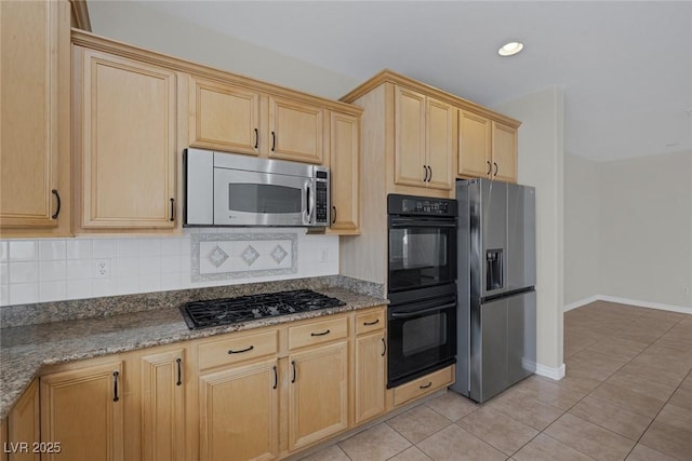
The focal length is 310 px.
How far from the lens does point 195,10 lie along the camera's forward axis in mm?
2016

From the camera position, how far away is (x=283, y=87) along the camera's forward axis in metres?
2.05

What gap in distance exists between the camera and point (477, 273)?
246cm

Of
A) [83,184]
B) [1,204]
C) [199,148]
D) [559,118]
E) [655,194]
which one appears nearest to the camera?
[1,204]

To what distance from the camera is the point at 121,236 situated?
5.27 ft

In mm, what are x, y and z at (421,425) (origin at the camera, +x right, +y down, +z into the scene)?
(543, 1414, 2221)

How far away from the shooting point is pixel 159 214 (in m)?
1.69

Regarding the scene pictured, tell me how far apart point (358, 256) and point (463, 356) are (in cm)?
122

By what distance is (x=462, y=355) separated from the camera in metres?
2.56

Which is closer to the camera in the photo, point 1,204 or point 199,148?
point 1,204

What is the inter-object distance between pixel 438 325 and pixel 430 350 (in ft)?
0.66

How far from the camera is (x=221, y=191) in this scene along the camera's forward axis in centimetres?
180

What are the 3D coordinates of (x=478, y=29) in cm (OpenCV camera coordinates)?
(92, -140, 213)

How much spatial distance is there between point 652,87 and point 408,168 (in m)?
2.75

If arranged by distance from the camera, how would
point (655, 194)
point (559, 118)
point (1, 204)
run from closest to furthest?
point (1, 204) < point (559, 118) < point (655, 194)

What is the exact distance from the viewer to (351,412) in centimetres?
203

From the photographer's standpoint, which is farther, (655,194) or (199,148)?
(655,194)

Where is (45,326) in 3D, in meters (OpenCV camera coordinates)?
(-1.54, 0.49, 1.58)

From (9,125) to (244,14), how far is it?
1.47 meters

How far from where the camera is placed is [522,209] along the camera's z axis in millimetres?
2834

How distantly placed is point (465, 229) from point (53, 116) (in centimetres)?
261

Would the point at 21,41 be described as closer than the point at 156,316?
Yes

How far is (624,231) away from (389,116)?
238 inches
